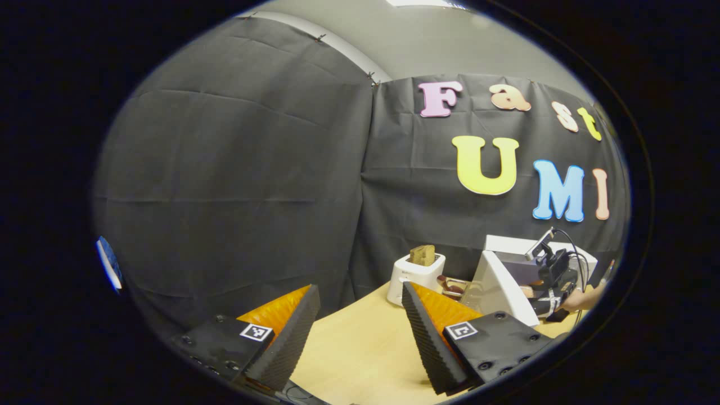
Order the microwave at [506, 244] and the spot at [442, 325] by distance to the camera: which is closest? The spot at [442, 325] is closer to the camera.
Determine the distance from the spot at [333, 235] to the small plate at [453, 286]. Close to 22.9 inches.
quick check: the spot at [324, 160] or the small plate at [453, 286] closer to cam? The small plate at [453, 286] sits closer.
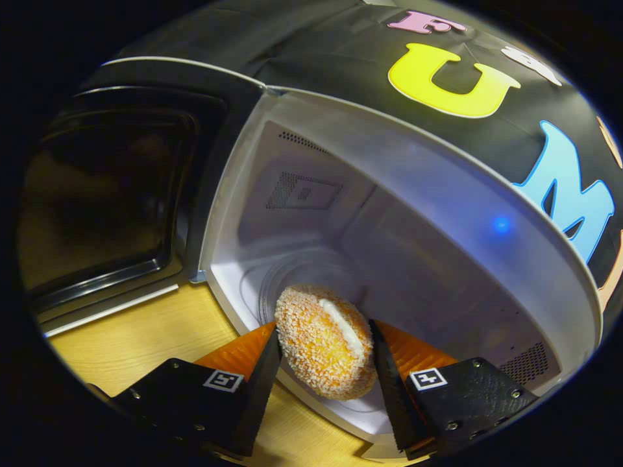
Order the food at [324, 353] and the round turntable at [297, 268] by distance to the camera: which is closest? The food is closer to the camera.
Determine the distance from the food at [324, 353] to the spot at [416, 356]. Close to 2.0 inches.
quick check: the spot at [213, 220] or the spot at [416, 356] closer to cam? The spot at [416, 356] sits closer.
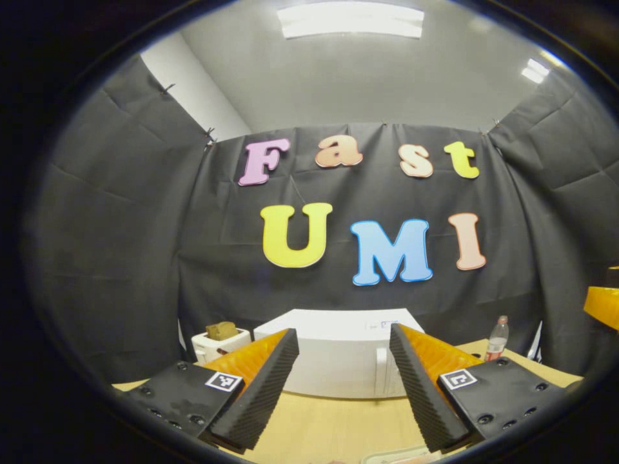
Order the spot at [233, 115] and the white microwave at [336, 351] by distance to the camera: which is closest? The white microwave at [336, 351] is closer to the camera.
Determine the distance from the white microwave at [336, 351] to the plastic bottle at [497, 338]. Close to 19.6 inches.
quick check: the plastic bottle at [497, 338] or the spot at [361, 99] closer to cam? The plastic bottle at [497, 338] sits closer.
